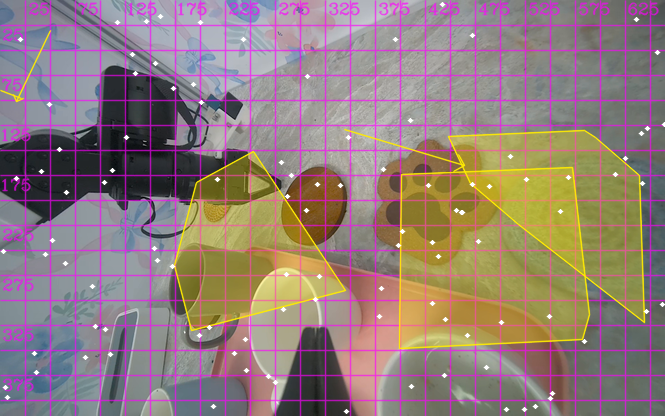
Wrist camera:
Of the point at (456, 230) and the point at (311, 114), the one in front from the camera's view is the point at (456, 230).
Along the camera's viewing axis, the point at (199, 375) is 39.6 centimetres out.
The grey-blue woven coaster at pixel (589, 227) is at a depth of 17.4 centimetres.
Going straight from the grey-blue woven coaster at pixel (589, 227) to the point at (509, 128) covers 10.2 centimetres.
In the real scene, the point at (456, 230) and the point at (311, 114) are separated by 28.6 centimetres, point to point.
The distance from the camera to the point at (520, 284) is 19.3 centimetres.
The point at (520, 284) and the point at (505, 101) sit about 16.6 centimetres from each other.
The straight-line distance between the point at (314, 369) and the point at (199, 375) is 44.0 centimetres.
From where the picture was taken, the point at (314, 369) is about 7.0 centimetres away.
